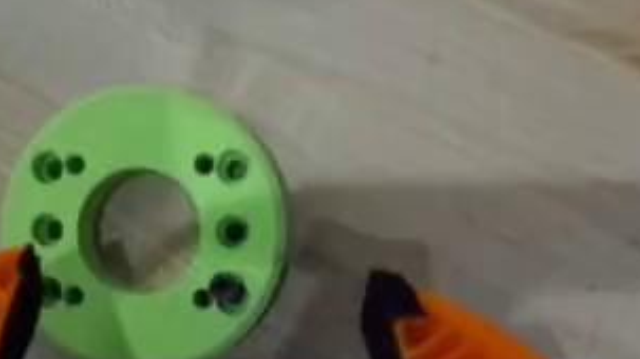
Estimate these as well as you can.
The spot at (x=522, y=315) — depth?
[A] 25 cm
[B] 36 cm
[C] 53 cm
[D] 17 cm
A
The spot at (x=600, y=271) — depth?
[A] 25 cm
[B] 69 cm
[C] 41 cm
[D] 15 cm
A
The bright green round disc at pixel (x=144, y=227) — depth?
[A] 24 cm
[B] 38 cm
A
